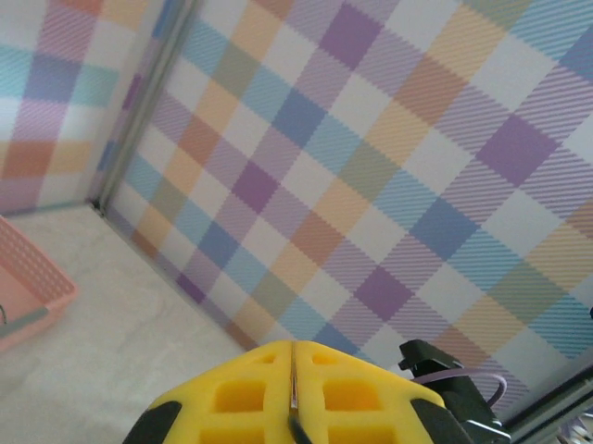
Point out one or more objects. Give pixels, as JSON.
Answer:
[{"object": "thin dark cable", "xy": [297, 429]}]

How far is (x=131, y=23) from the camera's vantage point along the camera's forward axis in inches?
27.51

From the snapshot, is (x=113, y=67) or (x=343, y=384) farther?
(x=113, y=67)

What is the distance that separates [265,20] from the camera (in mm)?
716

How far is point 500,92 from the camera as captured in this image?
1.932 ft

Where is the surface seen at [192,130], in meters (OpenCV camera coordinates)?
(-0.227, -0.212, 0.832)

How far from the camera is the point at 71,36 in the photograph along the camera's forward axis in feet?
2.054

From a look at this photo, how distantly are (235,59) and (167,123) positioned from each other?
0.228m

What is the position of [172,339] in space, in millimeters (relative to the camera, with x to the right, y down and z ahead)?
(-238, 233, 730)

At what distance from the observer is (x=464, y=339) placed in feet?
2.266

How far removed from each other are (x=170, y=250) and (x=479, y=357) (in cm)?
72.9

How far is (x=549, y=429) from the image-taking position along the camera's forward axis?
0.623m

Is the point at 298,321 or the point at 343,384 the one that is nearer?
the point at 343,384

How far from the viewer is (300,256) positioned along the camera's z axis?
78.8 centimetres

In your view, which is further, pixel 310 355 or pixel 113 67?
pixel 113 67

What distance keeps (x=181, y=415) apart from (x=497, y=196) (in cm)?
67.9

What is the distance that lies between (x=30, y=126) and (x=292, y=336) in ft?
2.227

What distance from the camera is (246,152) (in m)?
0.789
